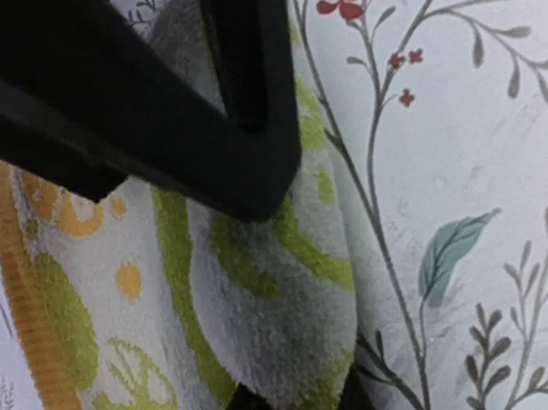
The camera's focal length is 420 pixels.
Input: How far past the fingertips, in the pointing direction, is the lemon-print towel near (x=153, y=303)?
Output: About 0.8 in along the axis.
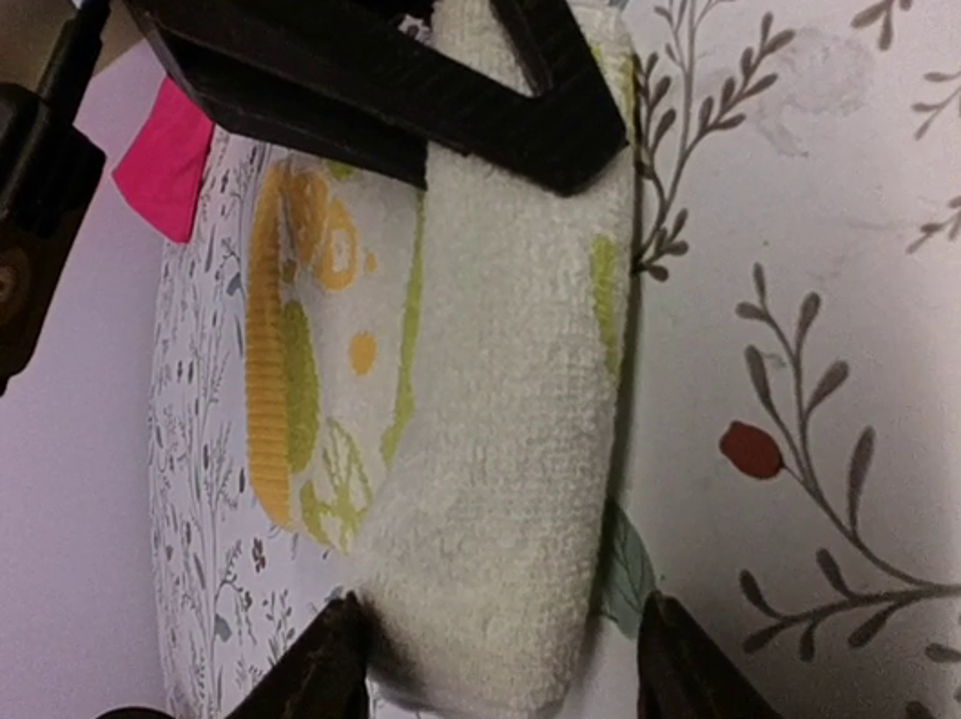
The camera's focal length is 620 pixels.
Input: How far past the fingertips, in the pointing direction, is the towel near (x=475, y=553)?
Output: About 0.2 in along the axis.
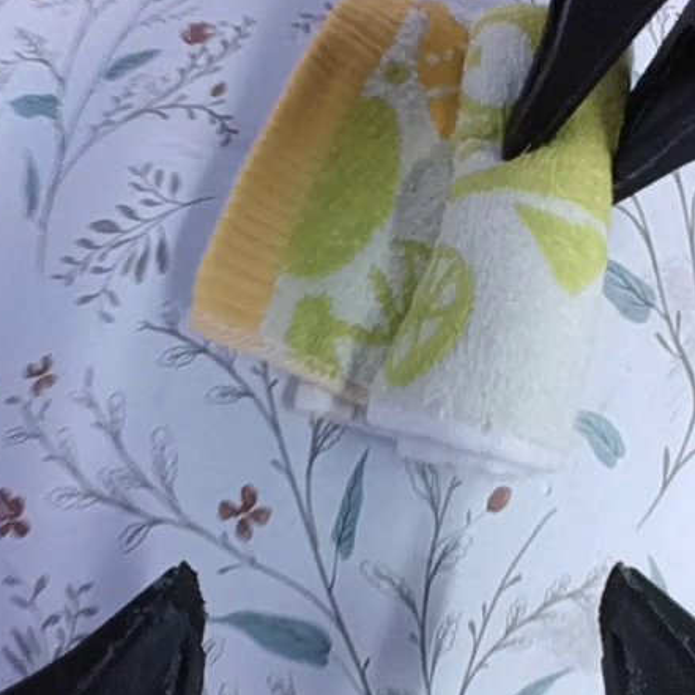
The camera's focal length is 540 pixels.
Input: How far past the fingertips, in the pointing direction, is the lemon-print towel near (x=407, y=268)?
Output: About 2.6 in along the axis.
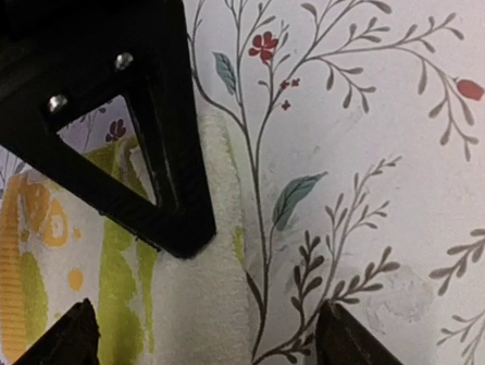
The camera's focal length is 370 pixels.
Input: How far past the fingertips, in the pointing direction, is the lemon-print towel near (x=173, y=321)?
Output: About 0.6 in along the axis.
